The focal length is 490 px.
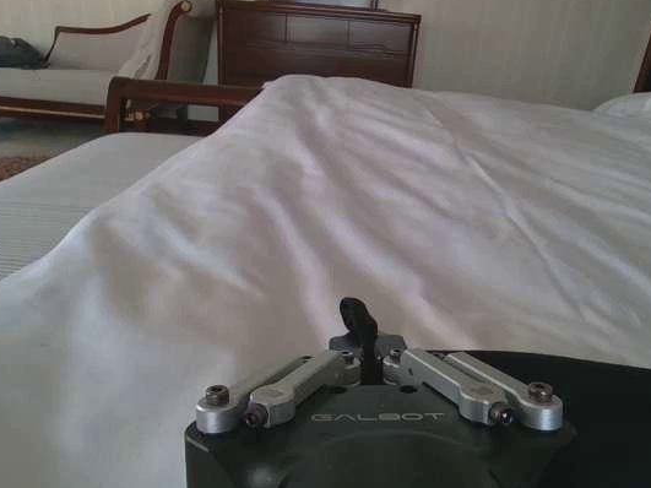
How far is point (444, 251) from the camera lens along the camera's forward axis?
376 mm

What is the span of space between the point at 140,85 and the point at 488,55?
2521mm

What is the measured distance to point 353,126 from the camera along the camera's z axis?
796 mm

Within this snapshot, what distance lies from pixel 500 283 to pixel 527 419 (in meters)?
0.220

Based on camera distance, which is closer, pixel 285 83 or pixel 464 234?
pixel 464 234

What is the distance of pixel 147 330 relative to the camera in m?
0.245

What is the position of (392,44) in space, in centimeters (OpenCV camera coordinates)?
(39.2, -115.4, 275.7)

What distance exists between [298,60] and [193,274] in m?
2.743

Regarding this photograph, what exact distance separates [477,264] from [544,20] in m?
3.368

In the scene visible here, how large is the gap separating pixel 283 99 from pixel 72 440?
37.22 inches

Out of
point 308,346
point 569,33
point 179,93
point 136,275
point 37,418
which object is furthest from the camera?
point 569,33

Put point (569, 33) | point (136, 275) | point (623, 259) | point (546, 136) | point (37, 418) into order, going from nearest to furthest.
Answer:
point (37, 418), point (136, 275), point (623, 259), point (546, 136), point (569, 33)

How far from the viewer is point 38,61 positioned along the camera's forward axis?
10.397 ft

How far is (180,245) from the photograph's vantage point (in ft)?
1.126

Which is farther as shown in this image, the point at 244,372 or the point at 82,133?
the point at 82,133

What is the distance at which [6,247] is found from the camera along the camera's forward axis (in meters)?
0.709

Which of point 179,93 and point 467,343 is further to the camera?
point 179,93

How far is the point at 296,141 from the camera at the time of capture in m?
0.650

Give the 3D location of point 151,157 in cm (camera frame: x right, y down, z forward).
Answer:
(-42.3, -21.1, 117.9)

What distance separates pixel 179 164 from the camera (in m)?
0.581

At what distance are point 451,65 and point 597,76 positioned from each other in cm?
99.7

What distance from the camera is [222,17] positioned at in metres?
2.749

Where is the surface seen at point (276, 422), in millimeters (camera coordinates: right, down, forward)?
(-13, 47, 129)
